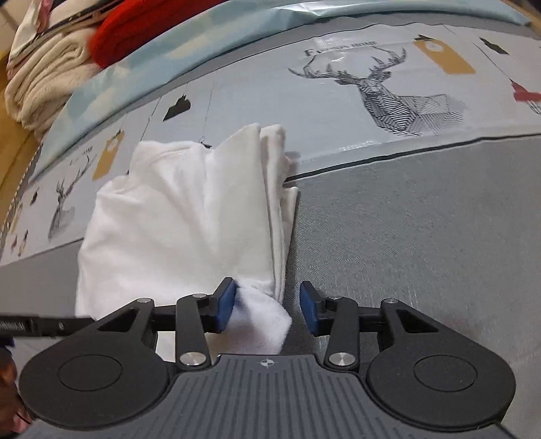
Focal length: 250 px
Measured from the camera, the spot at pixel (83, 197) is 38 cm away.
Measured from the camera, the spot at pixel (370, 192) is 20 cm away.
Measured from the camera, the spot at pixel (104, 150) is 42 cm away.
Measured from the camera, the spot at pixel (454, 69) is 23 cm away.
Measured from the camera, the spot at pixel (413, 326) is 8 cm away.
